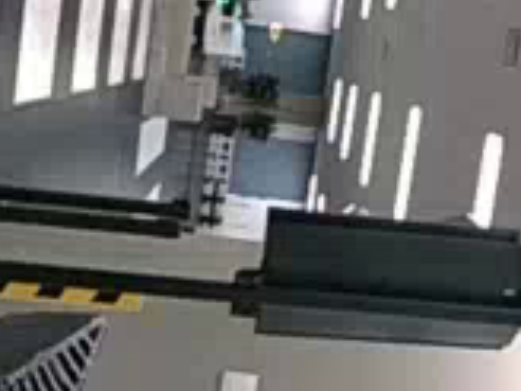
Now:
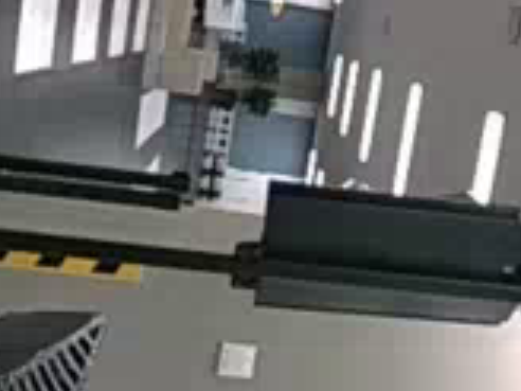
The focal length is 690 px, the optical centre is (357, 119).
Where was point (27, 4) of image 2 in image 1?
[26, 34]
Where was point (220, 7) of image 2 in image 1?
[219, 34]
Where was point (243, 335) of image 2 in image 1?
[244, 363]
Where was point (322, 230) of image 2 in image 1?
[322, 256]
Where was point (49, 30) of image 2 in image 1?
[48, 59]
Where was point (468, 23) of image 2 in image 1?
[465, 46]
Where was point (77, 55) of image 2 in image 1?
[77, 84]
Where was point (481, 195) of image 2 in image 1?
[481, 218]
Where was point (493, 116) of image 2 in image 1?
[492, 138]
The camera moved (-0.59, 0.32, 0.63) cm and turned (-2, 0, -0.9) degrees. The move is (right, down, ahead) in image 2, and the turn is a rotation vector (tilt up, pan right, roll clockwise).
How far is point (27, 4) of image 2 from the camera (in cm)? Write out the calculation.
In image 1: (26, 34)
Lens distortion: small
With the camera's turn undone = (26, 34) rotated by (2, 0, 0.9) degrees = (26, 4)
Disparity in x = 26 - 27 = -1 px, too small to triangulate
Depth: about 305.9 cm
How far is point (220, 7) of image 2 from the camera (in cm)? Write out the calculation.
In image 1: (219, 34)
Lens distortion: small
With the camera's turn undone = (219, 34) rotated by (2, 0, 0.9) degrees = (220, 7)
Disparity in x = 220 - 220 = 0 px, too small to triangulate
Depth: about 860.6 cm
